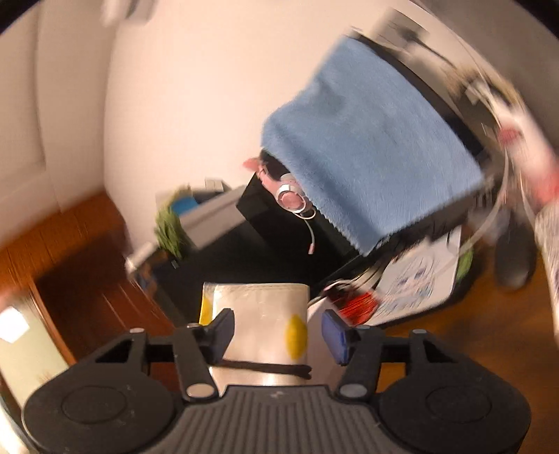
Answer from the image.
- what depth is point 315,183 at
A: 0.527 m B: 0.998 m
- A
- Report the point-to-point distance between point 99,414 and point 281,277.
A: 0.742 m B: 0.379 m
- A
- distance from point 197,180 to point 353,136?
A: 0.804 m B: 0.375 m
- A
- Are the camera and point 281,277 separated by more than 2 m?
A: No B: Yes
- A
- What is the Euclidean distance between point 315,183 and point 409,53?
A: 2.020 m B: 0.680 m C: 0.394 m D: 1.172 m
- C
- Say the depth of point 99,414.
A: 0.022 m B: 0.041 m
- B
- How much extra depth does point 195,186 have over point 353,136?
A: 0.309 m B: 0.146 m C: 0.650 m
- C
